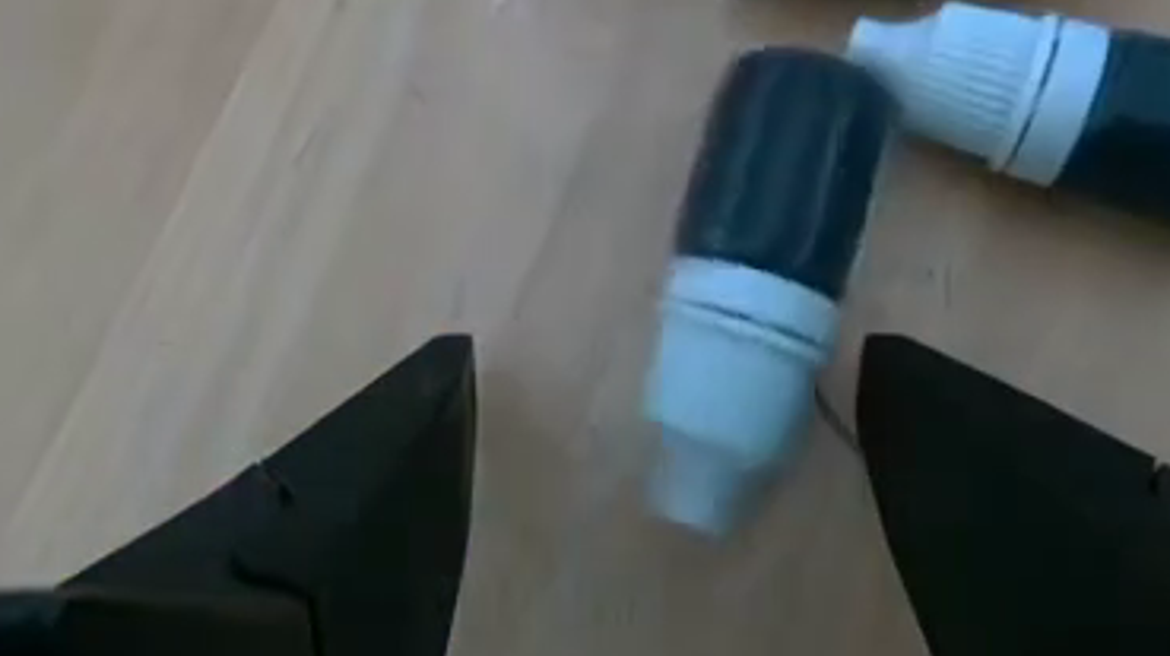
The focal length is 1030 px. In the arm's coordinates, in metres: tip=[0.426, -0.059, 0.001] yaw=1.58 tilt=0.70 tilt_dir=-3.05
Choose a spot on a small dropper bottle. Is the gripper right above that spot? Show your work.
Small dropper bottle: at (784, 179)
Spot straight below the gripper: (665, 369)
Error right in the picture ≈ 0.012 m
Error up in the picture ≈ 0.017 m
Picture right, in the arm's axes = (cos(yaw), sin(yaw)) = (cos(1.58), sin(1.58)) = (-0.009, 1.000)
Picture up, in the arm's axes = (-sin(yaw), cos(yaw)) = (-1.000, -0.009)
Move = error right × picture right + error up × picture up = 0.012 × (-0.009, 1.000) + 0.017 × (-1.000, -0.009) = (-0.017, 0.012) m
New position = tip + move = (0.426, -0.059) + (-0.017, 0.012) = (0.409, -0.047) m
Length of the move = √((-0.017)² + 0.012²) = 0.021 m
Lined up (within 0.02 m)? 0.021 ≥ 0.02, so no
